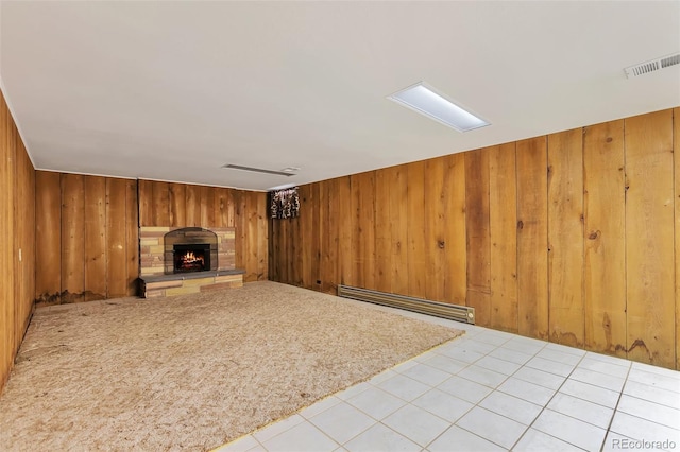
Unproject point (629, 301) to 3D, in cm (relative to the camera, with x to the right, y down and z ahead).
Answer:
(275, 72, 287)

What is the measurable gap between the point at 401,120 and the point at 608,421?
2712mm

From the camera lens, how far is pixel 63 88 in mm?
2166

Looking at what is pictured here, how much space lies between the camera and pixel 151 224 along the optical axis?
240 inches

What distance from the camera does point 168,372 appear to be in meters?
2.63

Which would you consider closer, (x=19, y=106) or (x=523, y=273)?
(x=19, y=106)

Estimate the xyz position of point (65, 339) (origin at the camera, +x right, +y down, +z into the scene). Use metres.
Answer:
(-3.15, 1.30, 3.47)

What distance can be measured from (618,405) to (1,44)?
4457 mm

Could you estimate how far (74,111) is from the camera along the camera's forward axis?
260cm

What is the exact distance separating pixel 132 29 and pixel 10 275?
8.27 feet

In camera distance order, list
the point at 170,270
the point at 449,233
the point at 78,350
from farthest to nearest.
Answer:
the point at 170,270, the point at 449,233, the point at 78,350

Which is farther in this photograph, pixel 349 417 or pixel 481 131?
pixel 481 131

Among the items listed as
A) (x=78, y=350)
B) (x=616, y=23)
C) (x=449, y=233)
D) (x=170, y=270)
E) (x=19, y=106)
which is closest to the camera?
(x=616, y=23)

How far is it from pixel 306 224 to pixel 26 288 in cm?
443

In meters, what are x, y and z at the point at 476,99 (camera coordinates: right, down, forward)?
(1.10, -1.02, 2.42)

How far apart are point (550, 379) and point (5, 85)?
4682mm

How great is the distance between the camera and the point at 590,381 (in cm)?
247

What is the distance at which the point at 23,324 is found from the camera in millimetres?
3576

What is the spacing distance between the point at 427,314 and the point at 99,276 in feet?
19.1

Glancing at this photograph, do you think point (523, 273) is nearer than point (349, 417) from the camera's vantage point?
No

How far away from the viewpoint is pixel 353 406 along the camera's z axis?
213 centimetres

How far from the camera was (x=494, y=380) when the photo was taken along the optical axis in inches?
97.9

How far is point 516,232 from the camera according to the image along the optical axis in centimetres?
365
